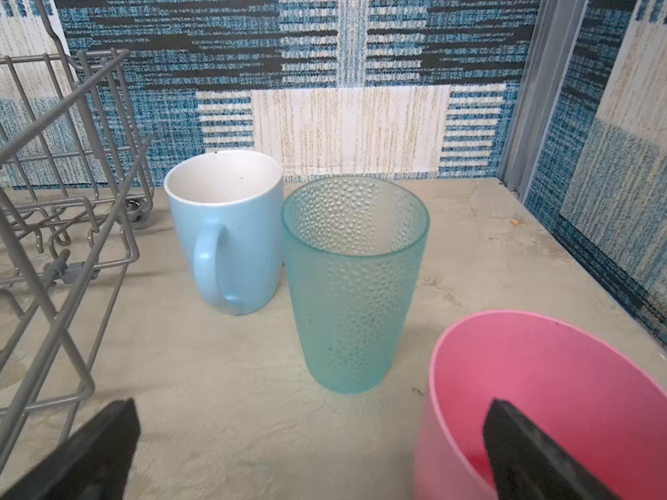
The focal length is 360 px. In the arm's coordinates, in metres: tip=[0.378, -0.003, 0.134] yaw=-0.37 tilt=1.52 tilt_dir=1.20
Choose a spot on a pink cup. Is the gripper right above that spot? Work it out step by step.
Pink cup: at (520, 357)
Spot straight below the gripper: below the picture
Gap right in the picture ~ 0.092 m
Gap up in the picture ~ 0.051 m
Picture right, in the arm's axes = (cos(yaw), sin(yaw)) = (cos(-0.37), sin(-0.37)) = (0.932, -0.362)
Picture up, in the arm's axes = (-sin(yaw), cos(yaw)) = (0.362, 0.932)
Move = gap right * picture right + gap up * picture up = 0.092 * (0.932, -0.362) + 0.051 * (0.362, 0.932) = (0.104, 0.014) m
New position = tip + move = (0.378, -0.003) + (0.104, 0.014) = (0.482, 0.011) m
Distance to move = sqrt(0.104**2 + 0.014**2) = 0.105 m
Lined up (within 0.02 m)? 0.105 >= 0.02, so no
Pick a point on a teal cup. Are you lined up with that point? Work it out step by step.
Teal cup: at (328, 259)
Spot straight below the gripper: below the picture
Gap right in the picture ~ 0.010 m
Gap up in the picture ~ 0.079 m
Picture right, in the arm's axes = (cos(yaw), sin(yaw)) = (cos(-0.37), sin(-0.37)) = (0.932, -0.362)
Picture up, in the arm's axes = (-sin(yaw), cos(yaw)) = (0.362, 0.932)
Move = gap right * picture right + gap up * picture up = 0.010 * (0.932, -0.362) + 0.079 * (0.362, 0.932) = (0.038, 0.070) m
New position = tip + move = (0.378, -0.003) + (0.038, 0.070) = (0.416, 0.067) m
Distance to move = sqrt(0.038**2 + 0.070**2) = 0.080 m
Lined up (within 0.02 m)? 0.080 >= 0.02, so no
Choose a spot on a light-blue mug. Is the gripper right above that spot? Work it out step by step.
Light-blue mug: at (225, 188)
Spot straight below the gripper: below the picture
Gap right in the picture ~ -0.068 m
Gap up in the picture ~ 0.216 m
Picture right, in the arm's axes = (cos(yaw), sin(yaw)) = (cos(-0.37), sin(-0.37)) = (0.932, -0.362)
Picture up, in the arm's axes = (-sin(yaw), cos(yaw)) = (0.362, 0.932)
Move = gap right * picture right + gap up * picture up = -0.068 * (0.932, -0.362) + 0.216 * (0.362, 0.932) = (0.015, 0.226) m
New position = tip + move = (0.378, -0.003) + (0.015, 0.226) = (0.393, 0.223) m
Distance to move = sqrt(0.015**2 + 0.226**2) = 0.226 m
Lined up (within 0.02 m)? 0.226 >= 0.02, so no
